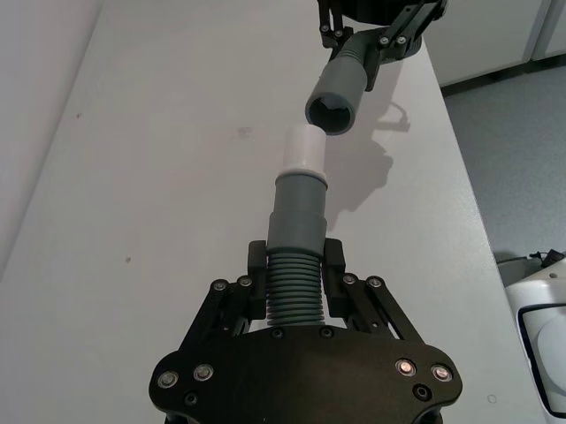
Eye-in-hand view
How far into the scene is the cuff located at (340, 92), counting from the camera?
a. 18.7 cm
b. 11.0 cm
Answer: a. 18.7 cm
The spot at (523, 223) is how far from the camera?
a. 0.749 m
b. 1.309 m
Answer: a. 0.749 m
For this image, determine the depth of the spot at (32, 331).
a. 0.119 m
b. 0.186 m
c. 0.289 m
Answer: c. 0.289 m
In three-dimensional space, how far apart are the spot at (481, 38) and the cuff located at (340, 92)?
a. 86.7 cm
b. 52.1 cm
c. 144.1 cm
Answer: a. 86.7 cm
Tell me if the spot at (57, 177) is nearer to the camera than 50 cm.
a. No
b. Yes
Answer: b. Yes
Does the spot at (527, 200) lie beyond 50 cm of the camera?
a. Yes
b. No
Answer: a. Yes
